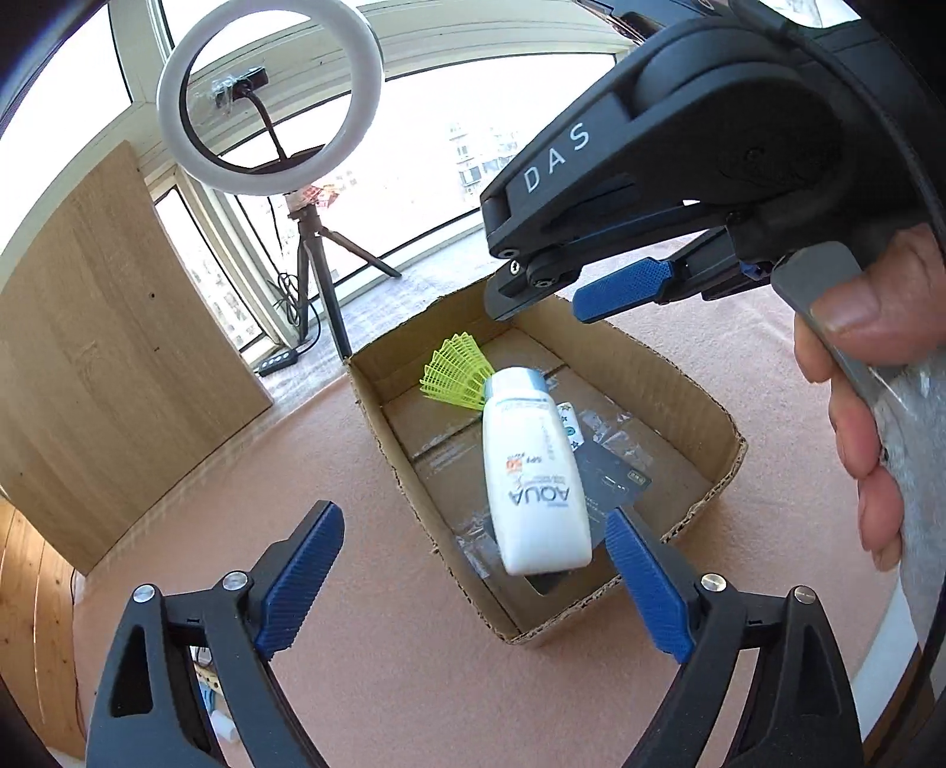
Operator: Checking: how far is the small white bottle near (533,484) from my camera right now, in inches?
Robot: 5.9 inches
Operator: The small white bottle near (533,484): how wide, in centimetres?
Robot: 4.2 centimetres
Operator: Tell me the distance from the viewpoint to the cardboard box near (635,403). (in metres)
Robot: 0.243 metres
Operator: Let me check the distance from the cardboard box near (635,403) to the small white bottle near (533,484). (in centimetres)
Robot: 13.5 centimetres
